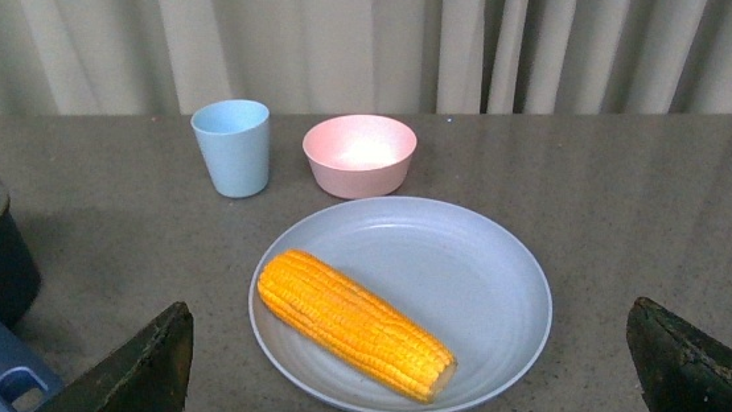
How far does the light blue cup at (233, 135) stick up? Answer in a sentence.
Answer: I'd say 3.4 inches.
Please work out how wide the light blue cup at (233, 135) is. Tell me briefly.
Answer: About 2.7 inches, judging by the image.
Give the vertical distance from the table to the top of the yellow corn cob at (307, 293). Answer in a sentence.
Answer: Its top is 1.9 inches up.
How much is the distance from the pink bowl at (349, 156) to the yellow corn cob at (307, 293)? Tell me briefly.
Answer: About 10.4 inches, straight-line.
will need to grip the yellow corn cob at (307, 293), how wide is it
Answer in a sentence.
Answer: I'd say 1.9 inches.
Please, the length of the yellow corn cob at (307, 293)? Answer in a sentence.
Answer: I'd say 6.2 inches.
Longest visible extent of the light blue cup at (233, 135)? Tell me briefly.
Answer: around 4.1 inches
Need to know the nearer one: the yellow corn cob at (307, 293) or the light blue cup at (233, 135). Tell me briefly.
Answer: Going with the yellow corn cob.
